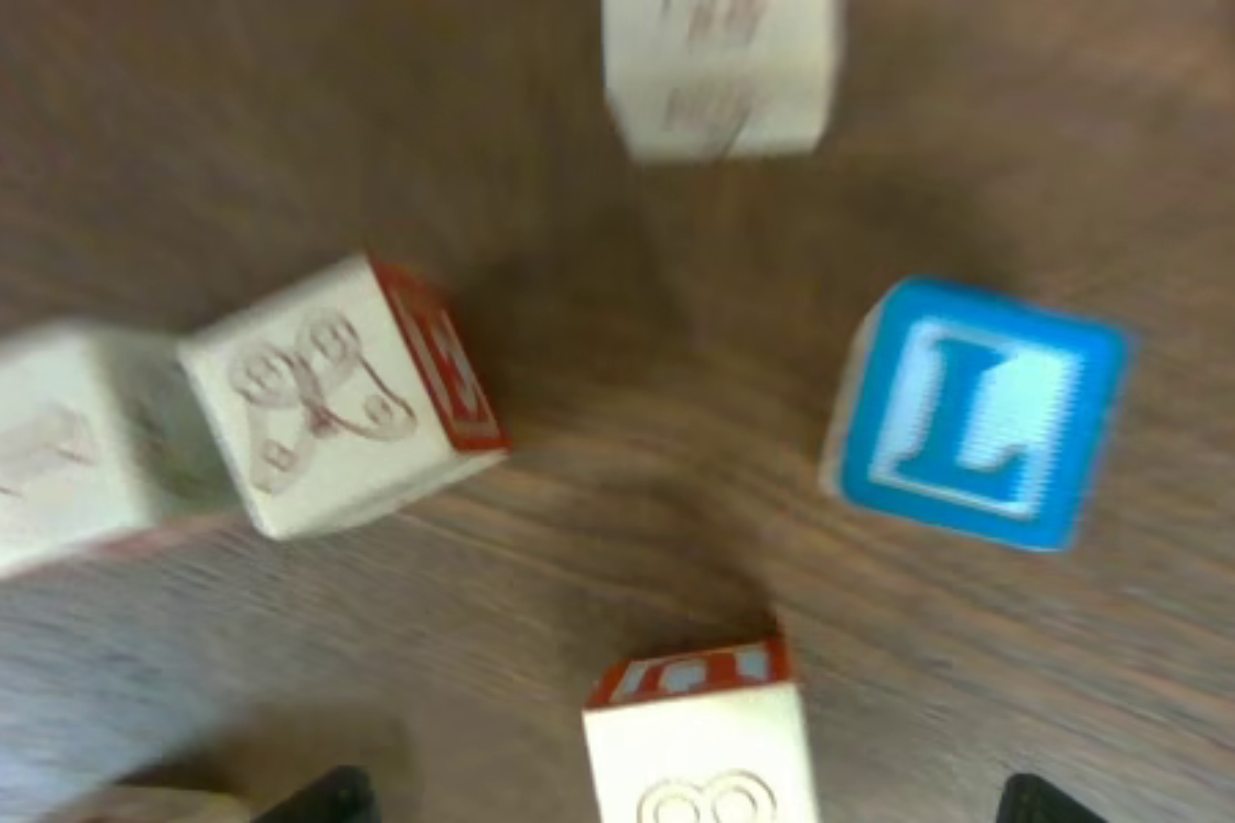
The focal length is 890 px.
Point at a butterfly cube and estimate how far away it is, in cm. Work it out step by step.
Pixel: (698, 750)
Endpoints: (599, 801), (810, 768)
Size in the image = √((810 - 599)² + (801 - 768)²) = 214 px
True size ≈ 3.0 cm
Depth = focal length · true size / size in the image = 890 · 3.0 / 214 = 12.5 cm
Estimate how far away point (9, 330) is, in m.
0.160
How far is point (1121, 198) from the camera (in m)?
0.143
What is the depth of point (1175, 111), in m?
0.142
